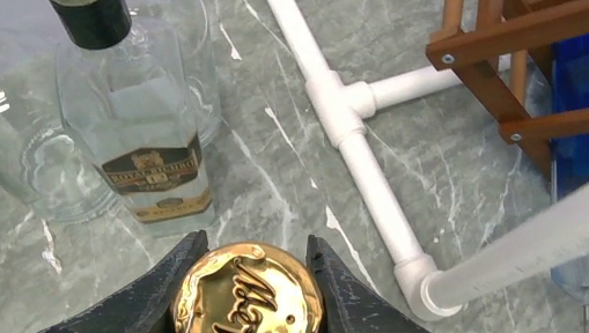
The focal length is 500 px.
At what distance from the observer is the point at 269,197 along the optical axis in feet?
1.447

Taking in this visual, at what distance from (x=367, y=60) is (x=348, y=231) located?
181 mm

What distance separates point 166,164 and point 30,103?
0.100 meters

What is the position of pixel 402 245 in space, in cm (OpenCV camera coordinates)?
(8.6, 6.4, 40.1)

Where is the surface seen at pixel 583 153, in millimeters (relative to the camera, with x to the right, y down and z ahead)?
(222, -10, 387)

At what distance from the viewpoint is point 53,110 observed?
12.83 inches

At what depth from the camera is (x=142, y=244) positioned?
0.417 m

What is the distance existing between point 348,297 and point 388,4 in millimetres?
490

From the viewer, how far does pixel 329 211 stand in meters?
0.440

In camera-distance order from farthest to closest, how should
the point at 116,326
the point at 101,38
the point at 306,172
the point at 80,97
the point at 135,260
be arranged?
the point at 306,172 → the point at 135,260 → the point at 80,97 → the point at 101,38 → the point at 116,326

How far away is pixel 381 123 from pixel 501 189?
12.5cm

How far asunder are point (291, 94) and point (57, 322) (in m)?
0.286

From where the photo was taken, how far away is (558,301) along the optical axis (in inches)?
16.46

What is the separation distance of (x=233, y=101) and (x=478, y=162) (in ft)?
0.778

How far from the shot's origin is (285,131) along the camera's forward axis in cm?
46.9

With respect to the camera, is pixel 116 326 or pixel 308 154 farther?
pixel 308 154

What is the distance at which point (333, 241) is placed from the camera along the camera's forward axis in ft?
1.405

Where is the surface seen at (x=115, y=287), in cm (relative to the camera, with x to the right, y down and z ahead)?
(-14.7, 9.9, 40.1)

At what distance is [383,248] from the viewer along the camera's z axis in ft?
1.405

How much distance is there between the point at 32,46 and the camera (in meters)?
0.315

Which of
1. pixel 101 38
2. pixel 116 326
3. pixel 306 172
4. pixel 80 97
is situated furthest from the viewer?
pixel 306 172

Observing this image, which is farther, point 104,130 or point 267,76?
point 267,76

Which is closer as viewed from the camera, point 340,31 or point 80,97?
point 80,97
